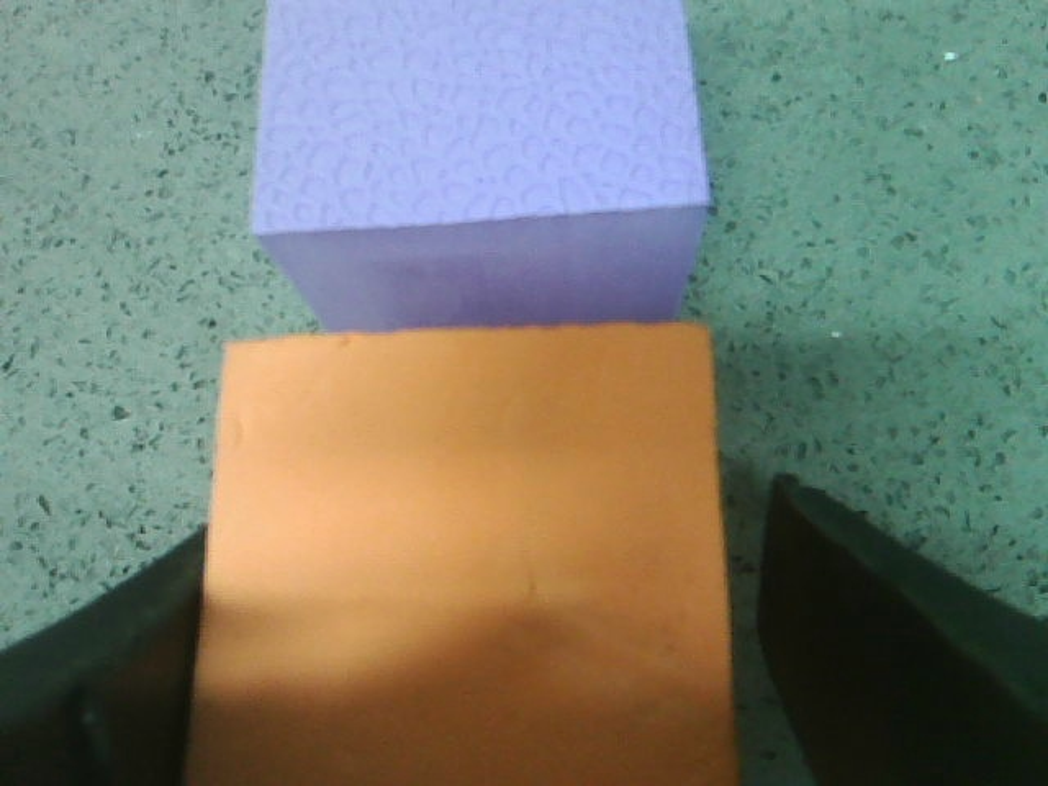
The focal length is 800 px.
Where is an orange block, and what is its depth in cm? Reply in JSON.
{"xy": [467, 585], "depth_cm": 8.8}
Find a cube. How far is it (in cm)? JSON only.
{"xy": [470, 162], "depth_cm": 10.7}
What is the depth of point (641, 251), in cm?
11.3
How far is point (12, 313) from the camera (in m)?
0.172
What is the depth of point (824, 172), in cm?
17.1
